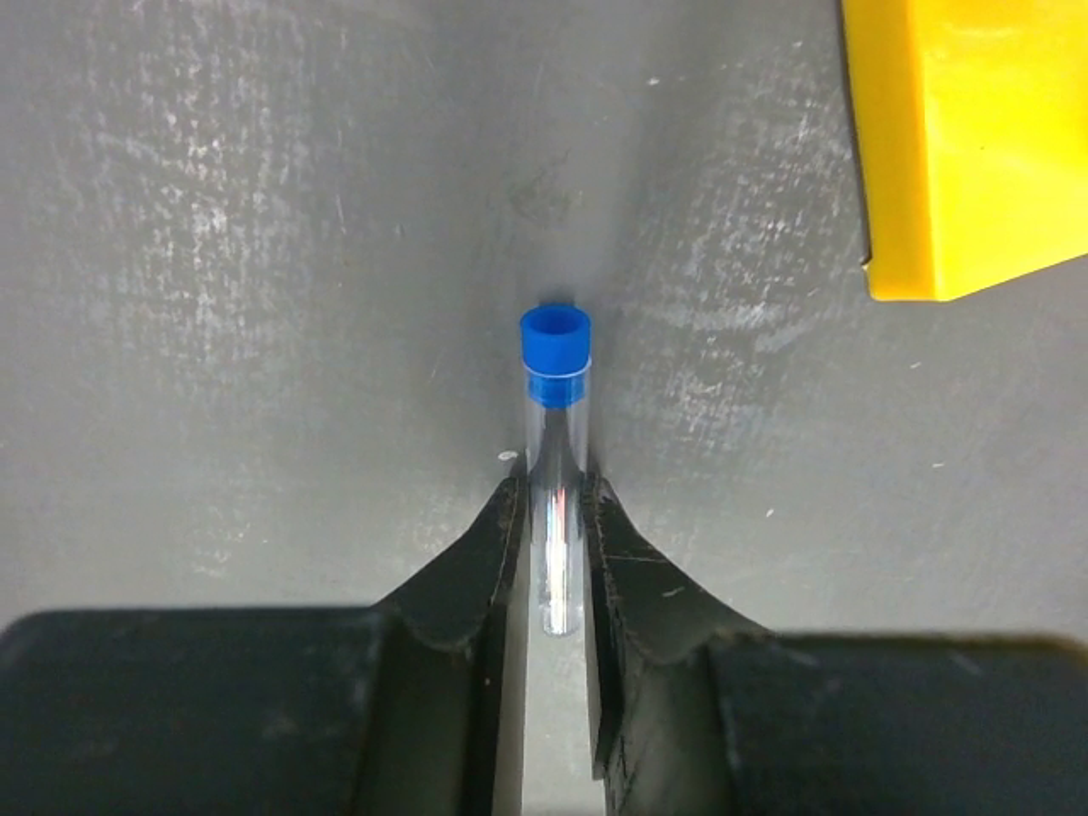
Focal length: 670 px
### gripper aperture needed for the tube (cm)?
1.2

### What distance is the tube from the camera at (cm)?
12.1

